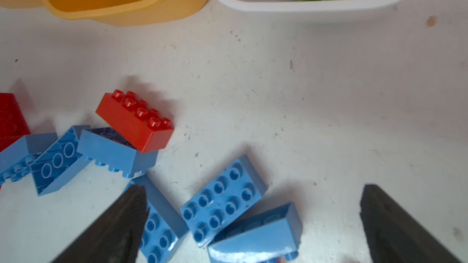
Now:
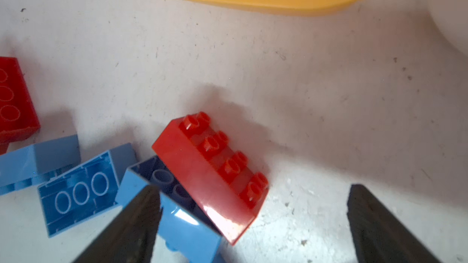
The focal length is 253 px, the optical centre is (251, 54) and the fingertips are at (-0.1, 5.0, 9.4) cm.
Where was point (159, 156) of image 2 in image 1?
[105, 122]
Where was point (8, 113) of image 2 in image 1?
[8, 127]
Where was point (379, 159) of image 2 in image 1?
[230, 91]
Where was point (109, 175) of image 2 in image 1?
[74, 142]
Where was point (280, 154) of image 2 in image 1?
[178, 105]
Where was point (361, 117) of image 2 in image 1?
[218, 69]
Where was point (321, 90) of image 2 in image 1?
[196, 60]
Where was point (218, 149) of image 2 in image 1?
[135, 104]
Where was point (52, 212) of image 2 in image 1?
[39, 179]
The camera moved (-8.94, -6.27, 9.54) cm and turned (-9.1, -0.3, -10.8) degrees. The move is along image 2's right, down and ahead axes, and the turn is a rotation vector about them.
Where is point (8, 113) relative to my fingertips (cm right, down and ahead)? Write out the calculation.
Same point in image 1: (8, 127)
Lens distortion: small
Without the rotation = (8, 127) rotated by (9.1, 0.3, 10.8) degrees = (9, 40)
Disparity in y = 40 - 113 = -73 px
Pixels from centre = 40 - 54 = -14 px
Depth = (focal length * move down - pixels from centre * move ahead) / disparity = (253 * (-6.27) - (-14) * 9.54) / (-73) = (-1586.31 - (-133.56)) / (-73) = -1452.75 / (-73) = 19.9 cm
Right of the camera ≈ -19.1 cm
Down from the camera ≈ 4.4 cm
Offset = (right, down, depth) - fingertips = (-19.1, 4.4, 19.9) - (-0.1, 5.0, 9.4) = (-19.0, -0.6, 10.5) cm
Would closing now pinch that exact spot? no
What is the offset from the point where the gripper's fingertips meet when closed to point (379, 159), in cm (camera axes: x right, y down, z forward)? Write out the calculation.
Same point in image 1: (230, 91)
Lens distortion: small
Without the rotation = (230, 91) rotated by (9.1, 0.3, 10.8) degrees = (229, 46)
Disparity in x = 229 - 379 = -150 px
Pixels from centre = 229 - 251 = -22 px
Depth = (focal length * move right - pixels from centre * move ahead) / disparity = (253 * (-8.94) - (-22) * 9.54) / (-150) = (-2261.82 - (-209.88)) / (-150) = -2051.94 / (-150) = 13.7 cm
Right of the camera ≈ 7.0 cm
Down from the camera ≈ 5.4 cm
Offset = (right, down, depth) - fingertips = (7.0, 5.4, 13.7) - (-0.1, 5.0, 9.4) = (7.1, 0.4, 4.3) cm
Would closing now pinch that exact spot? no
